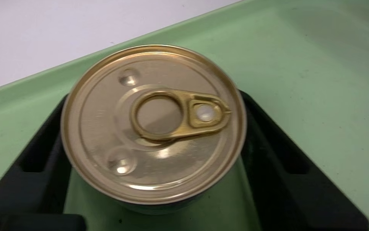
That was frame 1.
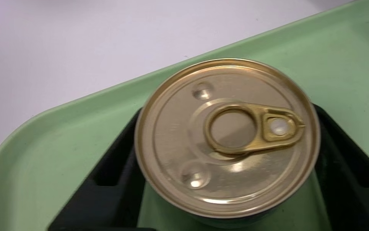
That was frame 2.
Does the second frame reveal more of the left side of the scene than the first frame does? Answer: yes
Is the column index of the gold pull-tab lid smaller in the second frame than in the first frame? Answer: no
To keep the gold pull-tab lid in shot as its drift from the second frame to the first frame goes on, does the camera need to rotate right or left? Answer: left
